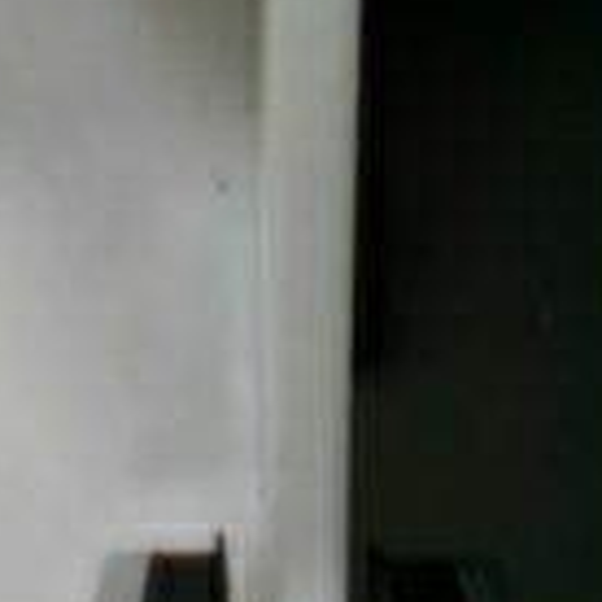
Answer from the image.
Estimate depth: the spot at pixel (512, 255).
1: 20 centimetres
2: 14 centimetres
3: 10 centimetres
3: 10 centimetres
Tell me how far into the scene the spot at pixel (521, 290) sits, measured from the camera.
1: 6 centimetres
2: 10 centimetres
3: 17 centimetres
2: 10 centimetres
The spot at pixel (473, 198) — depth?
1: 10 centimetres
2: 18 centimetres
1: 10 centimetres
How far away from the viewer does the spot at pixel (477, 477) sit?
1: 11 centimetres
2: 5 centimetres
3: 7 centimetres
1: 11 centimetres
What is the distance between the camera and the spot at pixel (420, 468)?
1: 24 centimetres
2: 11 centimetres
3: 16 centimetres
2: 11 centimetres
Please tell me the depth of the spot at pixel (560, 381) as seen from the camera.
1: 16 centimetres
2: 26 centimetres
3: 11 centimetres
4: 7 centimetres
3: 11 centimetres
